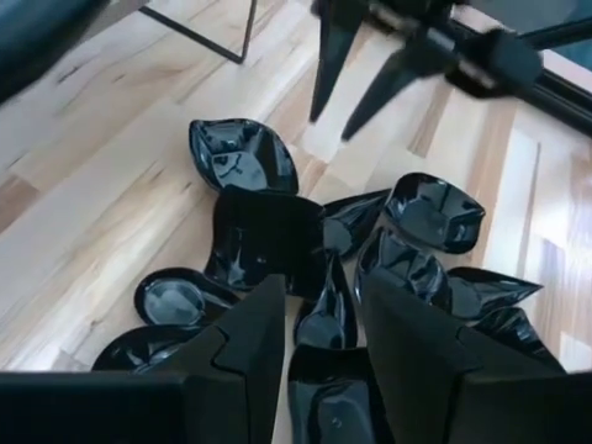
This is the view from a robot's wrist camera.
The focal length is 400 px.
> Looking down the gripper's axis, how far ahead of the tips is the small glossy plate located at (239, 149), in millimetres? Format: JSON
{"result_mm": 253}
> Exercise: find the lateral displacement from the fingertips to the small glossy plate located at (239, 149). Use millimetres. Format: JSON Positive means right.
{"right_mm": -55}
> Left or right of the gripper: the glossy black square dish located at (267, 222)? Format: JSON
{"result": "left"}
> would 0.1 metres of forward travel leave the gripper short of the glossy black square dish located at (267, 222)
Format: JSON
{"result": true}
